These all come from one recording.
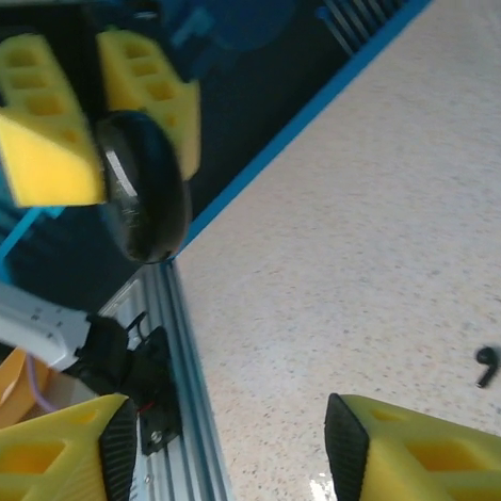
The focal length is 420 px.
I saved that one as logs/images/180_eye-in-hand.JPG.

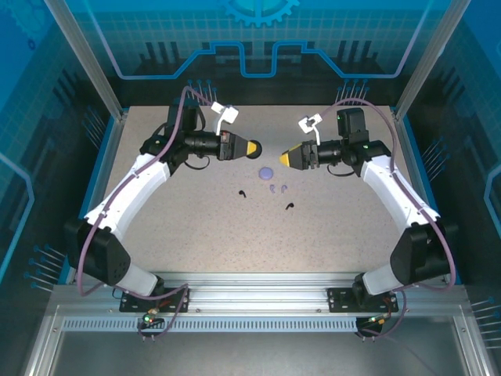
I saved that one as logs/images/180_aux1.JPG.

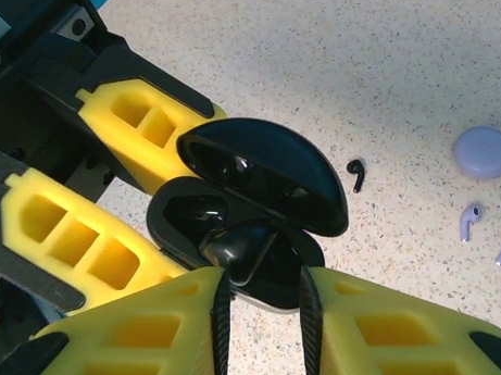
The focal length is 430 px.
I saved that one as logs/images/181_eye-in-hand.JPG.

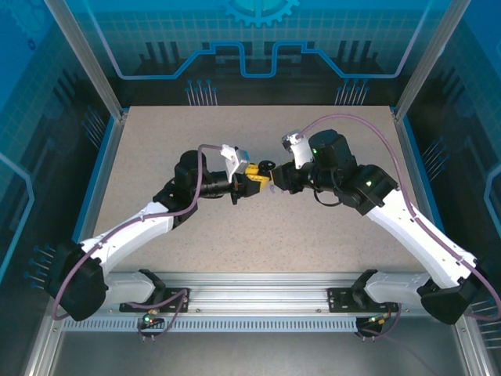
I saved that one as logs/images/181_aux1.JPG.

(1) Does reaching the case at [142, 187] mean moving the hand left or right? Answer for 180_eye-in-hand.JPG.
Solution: Left
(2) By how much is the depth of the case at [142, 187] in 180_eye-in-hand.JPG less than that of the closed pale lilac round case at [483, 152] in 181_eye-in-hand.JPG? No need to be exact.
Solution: 26 centimeters
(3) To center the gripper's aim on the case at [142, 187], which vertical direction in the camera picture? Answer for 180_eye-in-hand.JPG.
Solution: Up
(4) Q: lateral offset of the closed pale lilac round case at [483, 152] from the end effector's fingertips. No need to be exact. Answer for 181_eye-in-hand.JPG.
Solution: Right: 20 centimeters
